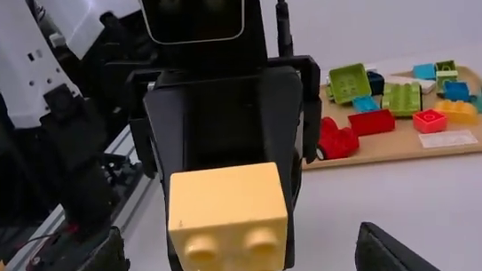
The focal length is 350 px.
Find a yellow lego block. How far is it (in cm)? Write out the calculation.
Pixel: (228, 220)
Edge pixels: (169, 232), (287, 219)
Span in pixels = √((287 − 169)² + (232 − 219)²) = 119 px
Physical span ≈ 3.2 cm
Depth = focal length × physical span / span in pixels = 350 × 3.2 / 119 = 9.4 cm
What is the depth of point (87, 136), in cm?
40.2
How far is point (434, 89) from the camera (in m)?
0.60
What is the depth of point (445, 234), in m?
0.36
